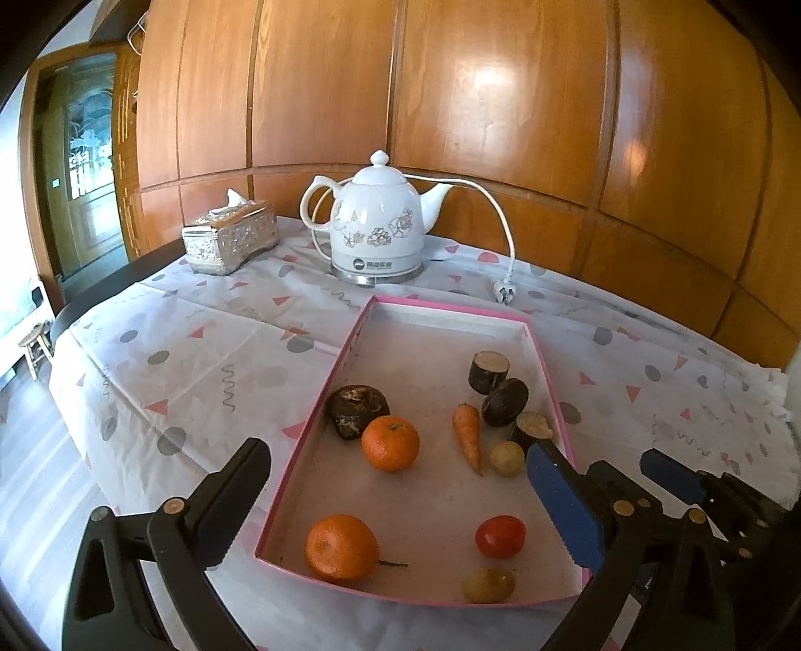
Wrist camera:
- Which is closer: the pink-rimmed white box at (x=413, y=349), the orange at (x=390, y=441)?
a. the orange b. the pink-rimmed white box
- a
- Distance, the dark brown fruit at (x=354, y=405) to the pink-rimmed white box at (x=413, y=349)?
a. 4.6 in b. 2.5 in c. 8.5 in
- a
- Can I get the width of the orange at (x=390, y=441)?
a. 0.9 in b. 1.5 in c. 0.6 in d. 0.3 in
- b
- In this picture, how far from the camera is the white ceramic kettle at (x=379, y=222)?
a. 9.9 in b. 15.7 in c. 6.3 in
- b
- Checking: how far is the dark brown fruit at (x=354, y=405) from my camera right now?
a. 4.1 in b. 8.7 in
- b
